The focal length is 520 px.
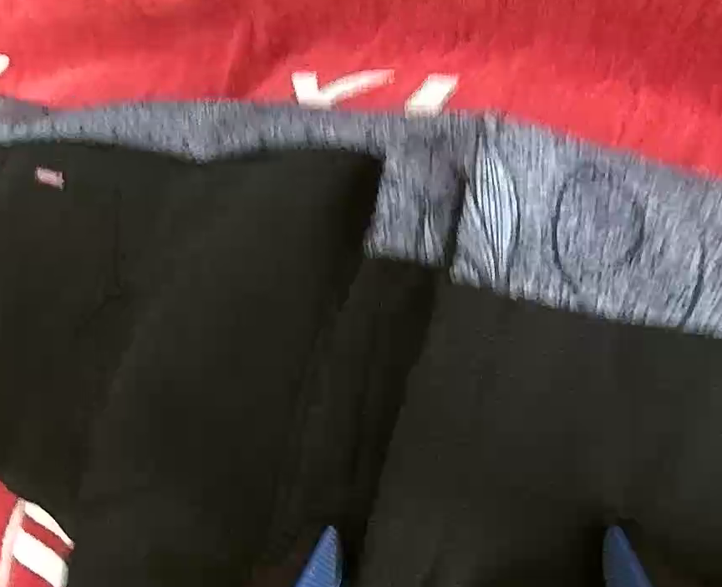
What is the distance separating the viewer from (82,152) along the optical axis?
0.25 m

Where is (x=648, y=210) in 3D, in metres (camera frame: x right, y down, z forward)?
(0.082, -0.028, 0.134)

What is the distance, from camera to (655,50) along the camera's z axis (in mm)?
191

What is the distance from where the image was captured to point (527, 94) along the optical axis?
0.22m

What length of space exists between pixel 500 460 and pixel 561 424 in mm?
18

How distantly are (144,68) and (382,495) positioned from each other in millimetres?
318

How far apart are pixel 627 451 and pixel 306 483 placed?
0.270 ft

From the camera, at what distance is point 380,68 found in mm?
254

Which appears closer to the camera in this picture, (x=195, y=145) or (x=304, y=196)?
(x=304, y=196)

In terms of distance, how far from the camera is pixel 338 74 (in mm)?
261

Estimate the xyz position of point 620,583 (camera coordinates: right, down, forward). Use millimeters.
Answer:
(50, 56, 80)

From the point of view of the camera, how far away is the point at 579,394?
0.389 ft

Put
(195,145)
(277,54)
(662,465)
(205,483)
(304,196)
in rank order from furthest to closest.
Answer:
(277,54)
(195,145)
(304,196)
(205,483)
(662,465)

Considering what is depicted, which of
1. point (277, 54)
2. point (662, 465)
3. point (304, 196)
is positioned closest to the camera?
point (662, 465)

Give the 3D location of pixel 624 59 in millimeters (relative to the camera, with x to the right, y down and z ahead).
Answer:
(115, -118, 204)

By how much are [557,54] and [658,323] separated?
15.8 centimetres

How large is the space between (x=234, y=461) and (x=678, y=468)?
11.8 cm

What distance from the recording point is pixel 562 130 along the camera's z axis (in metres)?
0.21

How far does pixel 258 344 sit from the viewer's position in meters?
0.15

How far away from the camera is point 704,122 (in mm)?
195

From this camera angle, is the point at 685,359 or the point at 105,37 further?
the point at 105,37

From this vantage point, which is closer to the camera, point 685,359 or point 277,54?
point 685,359

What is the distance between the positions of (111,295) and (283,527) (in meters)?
0.13
